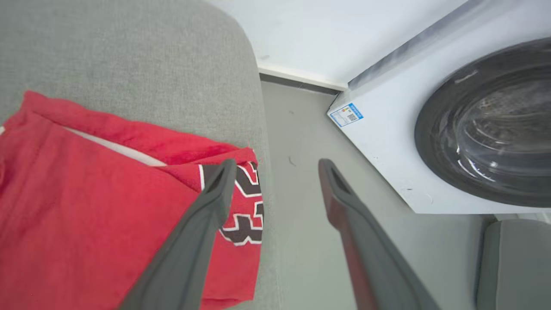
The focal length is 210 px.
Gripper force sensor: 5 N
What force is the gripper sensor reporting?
5 N
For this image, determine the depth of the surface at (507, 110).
46.2 cm.
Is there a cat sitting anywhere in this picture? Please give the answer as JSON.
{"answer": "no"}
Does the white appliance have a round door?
Yes, it does.
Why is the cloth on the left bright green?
It's red, not green.
